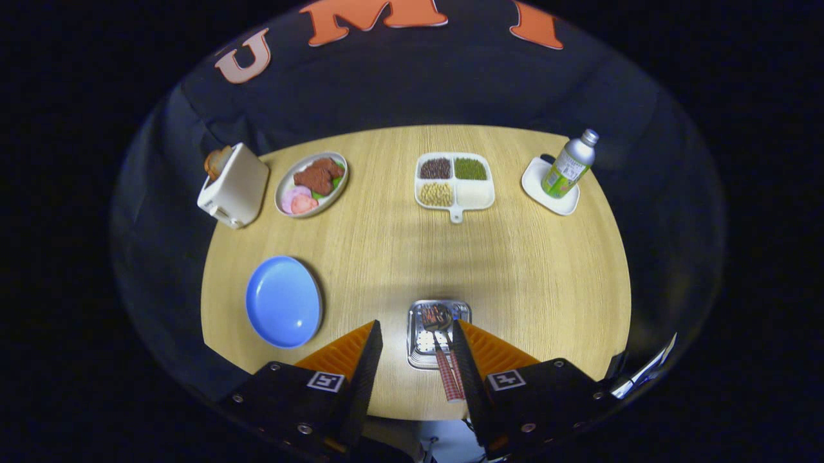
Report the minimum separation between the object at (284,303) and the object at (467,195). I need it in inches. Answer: 10.2 inches
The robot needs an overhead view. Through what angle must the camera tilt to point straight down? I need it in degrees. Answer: 25 deg
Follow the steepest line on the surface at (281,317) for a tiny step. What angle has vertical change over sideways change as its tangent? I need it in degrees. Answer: 6 deg
